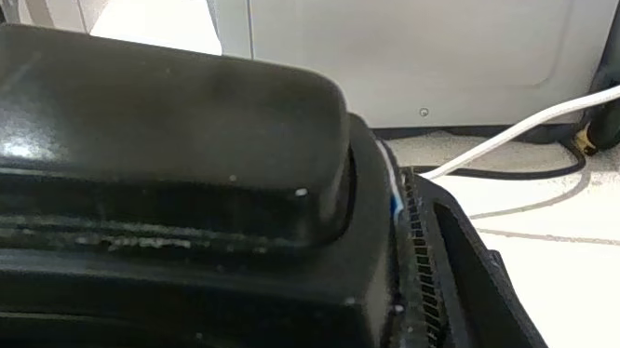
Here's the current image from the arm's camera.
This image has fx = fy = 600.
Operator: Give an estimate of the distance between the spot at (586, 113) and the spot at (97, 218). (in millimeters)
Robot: ~587 mm
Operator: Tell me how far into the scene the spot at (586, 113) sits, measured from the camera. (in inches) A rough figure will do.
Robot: Close to 23 in.
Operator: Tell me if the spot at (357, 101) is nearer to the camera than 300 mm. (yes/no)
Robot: No.
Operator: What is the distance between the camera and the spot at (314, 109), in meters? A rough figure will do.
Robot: The spot at (314, 109) sits about 0.08 m away.
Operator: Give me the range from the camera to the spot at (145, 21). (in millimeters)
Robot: Looks like 907 mm.
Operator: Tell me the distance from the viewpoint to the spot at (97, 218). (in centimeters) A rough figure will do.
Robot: About 6 cm.
